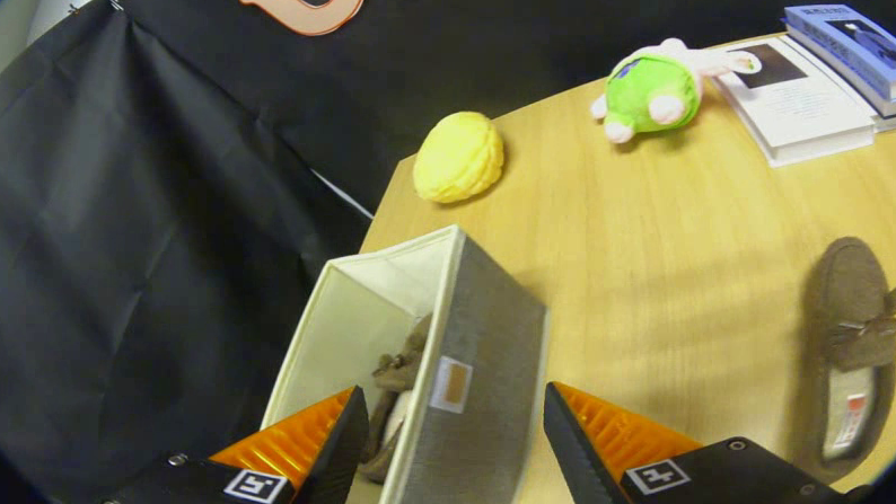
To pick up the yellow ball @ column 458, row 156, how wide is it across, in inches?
6.0
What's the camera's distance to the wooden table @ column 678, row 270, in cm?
31.6
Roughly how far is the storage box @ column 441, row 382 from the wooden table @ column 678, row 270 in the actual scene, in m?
0.260
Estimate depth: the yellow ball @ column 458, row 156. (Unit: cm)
54.9
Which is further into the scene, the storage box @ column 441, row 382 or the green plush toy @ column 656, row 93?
green plush toy
